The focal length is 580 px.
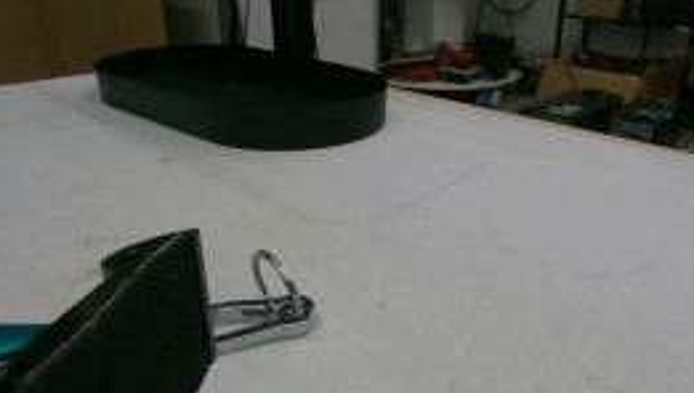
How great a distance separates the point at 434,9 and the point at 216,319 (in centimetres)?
319.1

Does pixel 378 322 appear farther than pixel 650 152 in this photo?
No

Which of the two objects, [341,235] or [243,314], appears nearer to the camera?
[243,314]

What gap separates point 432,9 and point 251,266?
10.319 ft

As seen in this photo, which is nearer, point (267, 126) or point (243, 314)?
point (243, 314)

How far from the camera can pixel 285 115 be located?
40.1cm

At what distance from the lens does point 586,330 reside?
0.208 meters

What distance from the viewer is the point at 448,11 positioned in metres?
3.239

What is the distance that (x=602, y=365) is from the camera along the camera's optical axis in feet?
0.622

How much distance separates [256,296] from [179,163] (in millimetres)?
175

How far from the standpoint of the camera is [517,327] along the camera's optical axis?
0.697 feet

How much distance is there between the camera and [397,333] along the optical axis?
21.3 cm

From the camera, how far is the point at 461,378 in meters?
0.189

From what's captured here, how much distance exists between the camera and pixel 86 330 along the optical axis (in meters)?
0.066

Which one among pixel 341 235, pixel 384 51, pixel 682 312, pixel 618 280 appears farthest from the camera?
pixel 384 51

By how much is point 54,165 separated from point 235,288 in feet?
0.680

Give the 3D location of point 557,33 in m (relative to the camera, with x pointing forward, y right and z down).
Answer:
(3.203, 1.192, -0.930)

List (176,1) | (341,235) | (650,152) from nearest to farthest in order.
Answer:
(341,235) → (650,152) → (176,1)

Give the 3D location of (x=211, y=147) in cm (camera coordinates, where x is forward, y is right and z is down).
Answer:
(42.0, -9.3, -3.4)

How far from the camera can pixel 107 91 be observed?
520 millimetres

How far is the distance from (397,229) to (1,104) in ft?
1.363

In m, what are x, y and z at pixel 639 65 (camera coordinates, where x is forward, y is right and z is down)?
(2.633, 1.393, -0.632)

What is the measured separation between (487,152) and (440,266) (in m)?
0.164
